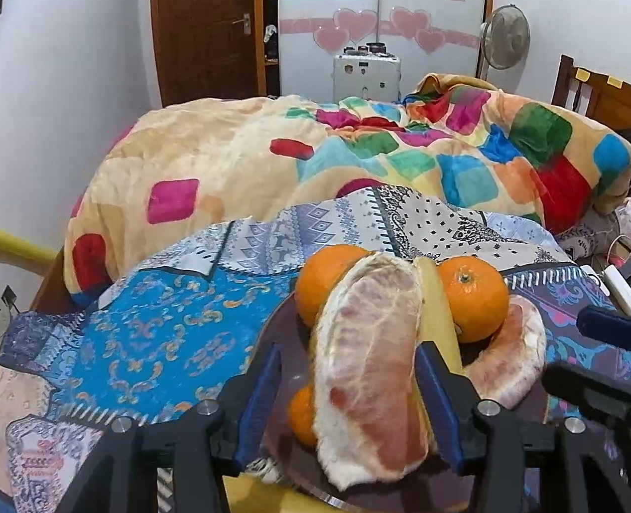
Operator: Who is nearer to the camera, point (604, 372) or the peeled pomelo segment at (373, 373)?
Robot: peeled pomelo segment at (373, 373)
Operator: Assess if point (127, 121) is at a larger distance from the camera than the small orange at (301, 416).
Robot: yes
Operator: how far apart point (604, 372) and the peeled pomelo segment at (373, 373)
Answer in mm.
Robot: 213
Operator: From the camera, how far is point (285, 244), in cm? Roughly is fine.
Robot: 39
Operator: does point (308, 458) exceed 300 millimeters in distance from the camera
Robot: no
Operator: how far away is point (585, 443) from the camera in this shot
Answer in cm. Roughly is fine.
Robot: 4
